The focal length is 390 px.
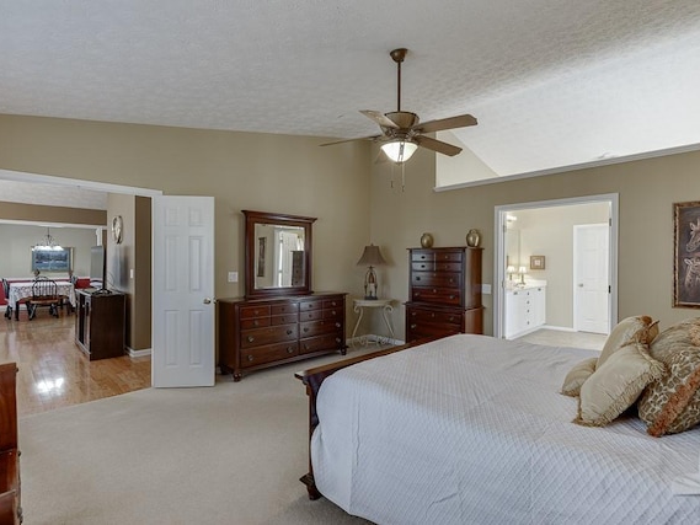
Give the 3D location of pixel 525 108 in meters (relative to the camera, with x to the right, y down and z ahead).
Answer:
(2.32, -2.02, 5.10)

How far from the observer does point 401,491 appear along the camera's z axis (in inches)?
67.4

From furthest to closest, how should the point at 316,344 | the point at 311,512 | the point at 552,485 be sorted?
the point at 316,344 > the point at 311,512 > the point at 552,485

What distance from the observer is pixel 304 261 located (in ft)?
17.8

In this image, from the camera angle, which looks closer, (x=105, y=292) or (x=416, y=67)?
(x=416, y=67)

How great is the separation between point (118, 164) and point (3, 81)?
1.15m

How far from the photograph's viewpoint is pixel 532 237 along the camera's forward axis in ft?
25.2

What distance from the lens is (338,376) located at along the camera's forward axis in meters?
2.05

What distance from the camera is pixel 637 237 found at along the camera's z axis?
3.84 meters

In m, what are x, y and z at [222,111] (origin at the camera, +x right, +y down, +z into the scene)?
(-1.27, -1.51, 4.00)

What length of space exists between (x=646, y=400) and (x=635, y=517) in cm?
47

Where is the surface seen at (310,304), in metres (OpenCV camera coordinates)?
(-0.49, 0.53, 5.05)

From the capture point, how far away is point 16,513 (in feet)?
4.37

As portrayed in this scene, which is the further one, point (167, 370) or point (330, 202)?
point (330, 202)

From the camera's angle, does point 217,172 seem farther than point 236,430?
Yes

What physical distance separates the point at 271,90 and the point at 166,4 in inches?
54.7

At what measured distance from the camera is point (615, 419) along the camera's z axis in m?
1.51

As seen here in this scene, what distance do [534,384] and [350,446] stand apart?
0.99 metres

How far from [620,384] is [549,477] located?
0.47 metres

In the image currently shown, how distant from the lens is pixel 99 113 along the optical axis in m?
3.73

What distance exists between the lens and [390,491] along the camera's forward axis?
1746 mm

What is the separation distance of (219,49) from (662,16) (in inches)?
119

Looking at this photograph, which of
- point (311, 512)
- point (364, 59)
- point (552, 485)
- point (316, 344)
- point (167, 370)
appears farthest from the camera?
point (316, 344)
